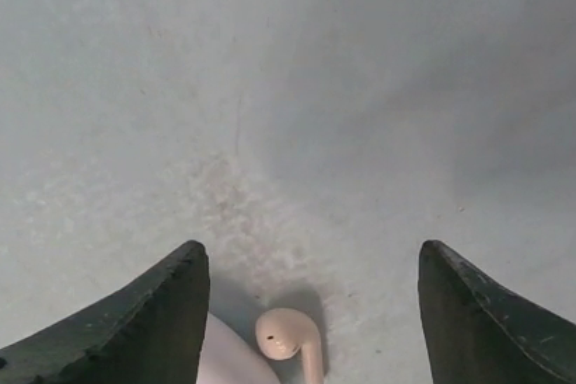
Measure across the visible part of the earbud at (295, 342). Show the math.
Physical size ≈ 2.4 cm
Opposite edges: (261, 317), (323, 362)
Apparent size = √((323 - 261)² + (362 - 317)²) = 77 px
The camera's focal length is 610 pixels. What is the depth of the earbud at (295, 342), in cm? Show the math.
Depth = focal length · physical size / apparent size = 610 · 2.4 / 77 = 19.0 cm
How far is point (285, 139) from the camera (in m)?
0.168
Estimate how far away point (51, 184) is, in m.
0.187
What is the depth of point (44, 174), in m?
0.186
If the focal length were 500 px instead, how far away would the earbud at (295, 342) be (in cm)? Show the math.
Depth = focal length · physical size / apparent size = 500 · 2.4 / 77 = 15.6 cm
